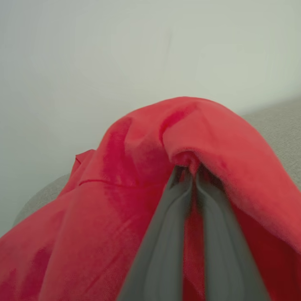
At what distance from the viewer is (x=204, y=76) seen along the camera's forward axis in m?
0.368

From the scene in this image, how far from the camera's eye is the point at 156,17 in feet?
0.925

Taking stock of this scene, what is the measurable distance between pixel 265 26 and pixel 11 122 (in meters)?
0.439

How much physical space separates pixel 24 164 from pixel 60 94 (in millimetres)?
140

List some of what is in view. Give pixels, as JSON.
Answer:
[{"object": "clothing", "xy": [133, 187]}]

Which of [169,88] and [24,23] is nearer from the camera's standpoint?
[24,23]

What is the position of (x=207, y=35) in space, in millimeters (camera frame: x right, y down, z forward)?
(92, -186, 320)

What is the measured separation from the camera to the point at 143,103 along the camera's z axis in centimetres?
36.5

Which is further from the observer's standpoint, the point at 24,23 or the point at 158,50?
the point at 158,50

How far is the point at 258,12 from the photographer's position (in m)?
0.321

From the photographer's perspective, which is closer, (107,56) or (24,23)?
(24,23)

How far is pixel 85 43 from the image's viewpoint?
10.94 inches

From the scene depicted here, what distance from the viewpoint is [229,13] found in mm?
308

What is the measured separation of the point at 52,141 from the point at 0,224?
21.9 cm

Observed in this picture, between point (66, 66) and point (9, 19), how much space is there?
7.2 cm

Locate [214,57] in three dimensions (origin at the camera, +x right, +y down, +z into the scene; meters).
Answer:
(0.112, -0.164, 0.350)

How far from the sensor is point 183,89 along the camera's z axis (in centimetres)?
37.2

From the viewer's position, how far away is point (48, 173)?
0.393 metres
